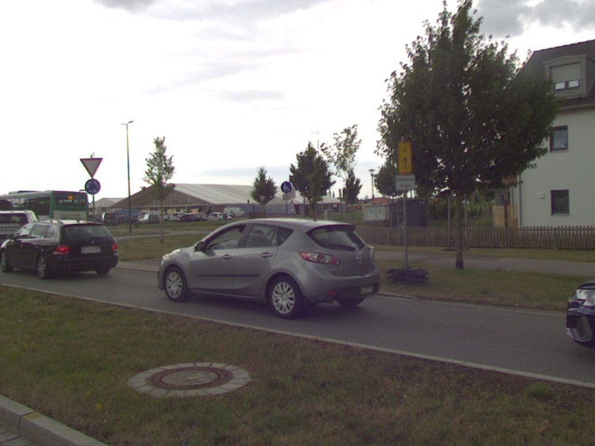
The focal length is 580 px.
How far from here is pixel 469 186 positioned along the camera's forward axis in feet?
50.1

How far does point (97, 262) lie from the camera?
13955 millimetres

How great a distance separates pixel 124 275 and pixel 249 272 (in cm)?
802

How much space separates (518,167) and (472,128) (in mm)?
1462

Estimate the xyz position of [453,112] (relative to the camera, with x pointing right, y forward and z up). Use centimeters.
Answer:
(357, 1332, 245)

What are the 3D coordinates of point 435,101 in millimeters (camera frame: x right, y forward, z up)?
(3318, 13966, 2840)

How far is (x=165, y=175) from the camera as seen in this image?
99.6 ft

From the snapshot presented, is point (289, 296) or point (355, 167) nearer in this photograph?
point (289, 296)

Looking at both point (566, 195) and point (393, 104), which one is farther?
point (566, 195)

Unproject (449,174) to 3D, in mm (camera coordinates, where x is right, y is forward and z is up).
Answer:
(3736, 14353, 1157)

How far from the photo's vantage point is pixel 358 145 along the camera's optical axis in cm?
4015

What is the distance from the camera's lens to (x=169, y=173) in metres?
29.9

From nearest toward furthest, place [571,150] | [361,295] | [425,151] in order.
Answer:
[361,295], [425,151], [571,150]

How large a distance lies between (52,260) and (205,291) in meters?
5.80

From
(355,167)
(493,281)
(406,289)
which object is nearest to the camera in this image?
(406,289)

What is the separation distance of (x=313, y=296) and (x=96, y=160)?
52.0 ft

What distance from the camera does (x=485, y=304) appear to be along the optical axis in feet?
32.2

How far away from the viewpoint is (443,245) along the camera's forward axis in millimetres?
26771

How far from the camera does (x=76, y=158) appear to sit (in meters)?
21.5

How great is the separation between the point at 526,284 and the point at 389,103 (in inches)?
228

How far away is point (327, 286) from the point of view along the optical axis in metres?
8.11

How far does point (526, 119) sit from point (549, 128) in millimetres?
1365

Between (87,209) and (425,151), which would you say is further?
(87,209)
